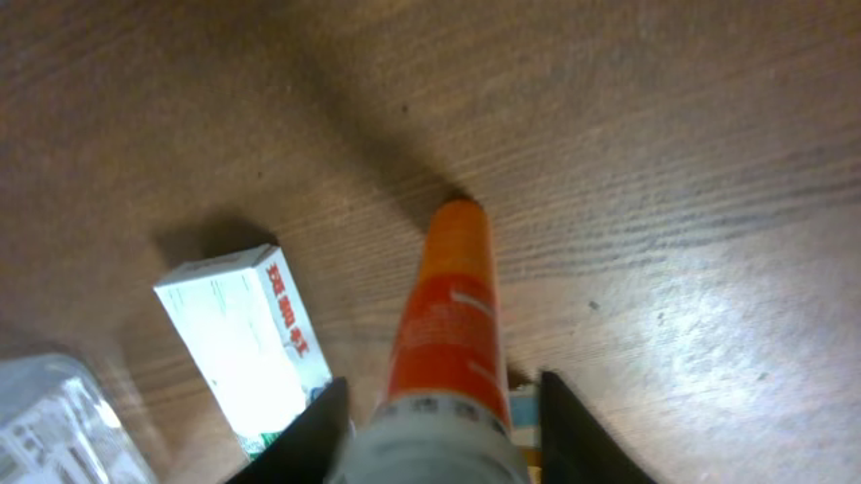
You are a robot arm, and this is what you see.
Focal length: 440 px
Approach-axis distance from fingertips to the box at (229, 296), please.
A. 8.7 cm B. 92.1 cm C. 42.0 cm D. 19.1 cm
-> A
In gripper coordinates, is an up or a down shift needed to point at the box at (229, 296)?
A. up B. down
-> B
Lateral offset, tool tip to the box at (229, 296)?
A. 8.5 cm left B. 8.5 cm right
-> A
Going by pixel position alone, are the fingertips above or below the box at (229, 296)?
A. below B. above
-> A
